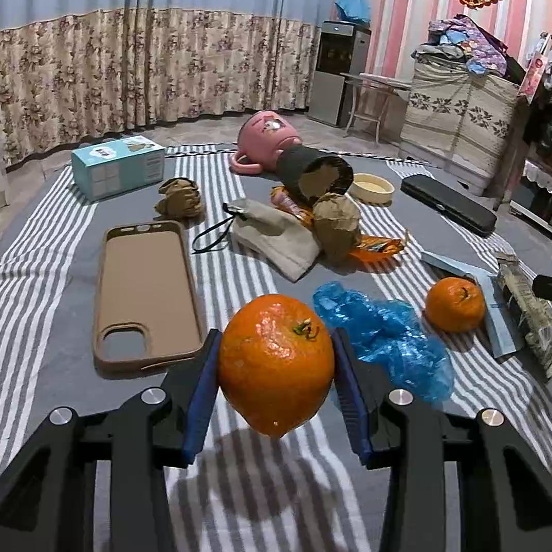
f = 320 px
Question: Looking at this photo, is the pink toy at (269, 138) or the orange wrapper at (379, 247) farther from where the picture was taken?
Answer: The pink toy

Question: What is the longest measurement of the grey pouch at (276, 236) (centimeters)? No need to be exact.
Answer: Around 9 cm

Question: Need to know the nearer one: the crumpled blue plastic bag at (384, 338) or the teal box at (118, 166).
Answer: The crumpled blue plastic bag

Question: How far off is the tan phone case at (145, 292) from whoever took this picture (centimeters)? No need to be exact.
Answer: Around 22 cm

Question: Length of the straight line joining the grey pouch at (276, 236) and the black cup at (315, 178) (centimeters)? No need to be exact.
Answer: Around 11 cm

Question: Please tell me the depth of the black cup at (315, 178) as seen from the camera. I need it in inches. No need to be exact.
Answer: Around 14 in

